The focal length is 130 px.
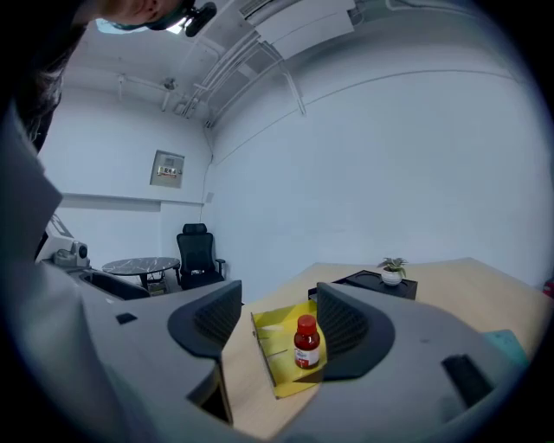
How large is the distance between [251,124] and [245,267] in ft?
5.927

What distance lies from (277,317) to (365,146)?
104.8 cm

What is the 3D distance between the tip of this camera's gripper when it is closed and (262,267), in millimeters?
1259

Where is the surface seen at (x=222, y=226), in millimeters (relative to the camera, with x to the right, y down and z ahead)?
(-773, 106, 1772)

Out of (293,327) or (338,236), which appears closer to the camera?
(293,327)

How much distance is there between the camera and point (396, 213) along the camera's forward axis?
61.3 centimetres

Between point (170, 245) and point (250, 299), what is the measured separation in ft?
4.581

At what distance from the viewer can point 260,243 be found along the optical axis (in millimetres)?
1300

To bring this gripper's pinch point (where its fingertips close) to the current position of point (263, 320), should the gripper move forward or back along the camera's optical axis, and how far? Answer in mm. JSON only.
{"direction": "forward", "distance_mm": 183}

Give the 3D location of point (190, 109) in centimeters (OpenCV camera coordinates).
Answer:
(-151.0, -189.7, 159.9)

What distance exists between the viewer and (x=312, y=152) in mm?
966

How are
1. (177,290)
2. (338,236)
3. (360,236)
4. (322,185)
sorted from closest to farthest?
(360,236) → (338,236) → (322,185) → (177,290)

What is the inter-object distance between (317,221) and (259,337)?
82.7 cm

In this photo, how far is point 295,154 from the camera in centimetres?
106.1

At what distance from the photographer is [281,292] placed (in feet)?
1.642

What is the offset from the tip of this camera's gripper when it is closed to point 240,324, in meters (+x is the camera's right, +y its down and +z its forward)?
(-0.098, 0.246, 0.197)

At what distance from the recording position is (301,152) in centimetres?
102.4

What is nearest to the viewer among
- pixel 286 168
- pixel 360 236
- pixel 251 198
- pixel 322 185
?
pixel 360 236

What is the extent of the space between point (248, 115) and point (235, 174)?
0.885 meters

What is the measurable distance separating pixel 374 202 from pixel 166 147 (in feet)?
8.885

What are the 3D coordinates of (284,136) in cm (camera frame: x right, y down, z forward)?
(6.9, -80.0, 113.8)

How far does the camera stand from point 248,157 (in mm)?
1452

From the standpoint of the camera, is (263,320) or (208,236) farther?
(208,236)

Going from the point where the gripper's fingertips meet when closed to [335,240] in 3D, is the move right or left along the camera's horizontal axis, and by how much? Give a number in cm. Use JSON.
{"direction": "right", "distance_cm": 40.9}

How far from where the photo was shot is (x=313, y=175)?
3.142ft

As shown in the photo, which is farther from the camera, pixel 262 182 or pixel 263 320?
pixel 262 182

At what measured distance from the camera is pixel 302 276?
2.171 ft
